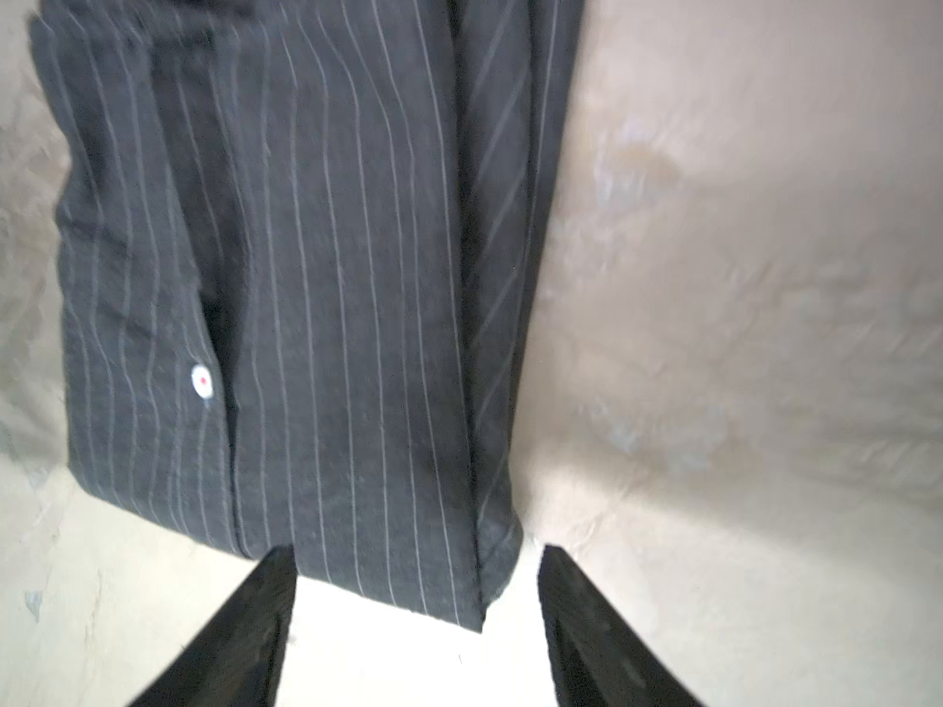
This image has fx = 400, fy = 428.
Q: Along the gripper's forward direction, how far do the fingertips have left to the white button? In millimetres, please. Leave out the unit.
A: 68
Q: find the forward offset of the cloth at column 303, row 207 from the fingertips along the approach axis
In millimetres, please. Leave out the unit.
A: 79
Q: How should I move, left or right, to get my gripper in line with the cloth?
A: left
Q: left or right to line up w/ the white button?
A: left
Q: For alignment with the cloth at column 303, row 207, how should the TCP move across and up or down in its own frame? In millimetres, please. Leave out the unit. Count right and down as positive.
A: -37, -67
